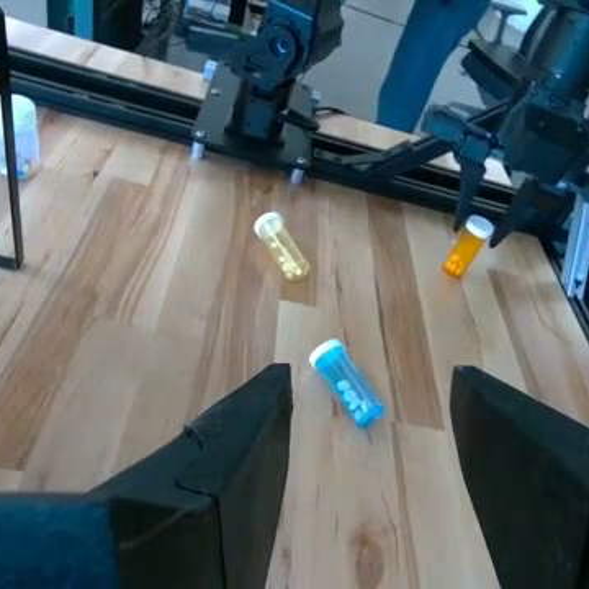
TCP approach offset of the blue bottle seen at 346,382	9.5in.
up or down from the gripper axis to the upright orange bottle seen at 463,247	Down.
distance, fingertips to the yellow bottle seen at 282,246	14.6in.
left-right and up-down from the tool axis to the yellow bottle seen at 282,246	Left by 2.2in, then down by 2.4in.
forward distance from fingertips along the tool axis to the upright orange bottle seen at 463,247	16.0in.
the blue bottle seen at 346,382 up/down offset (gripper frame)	Down by 5.2in.
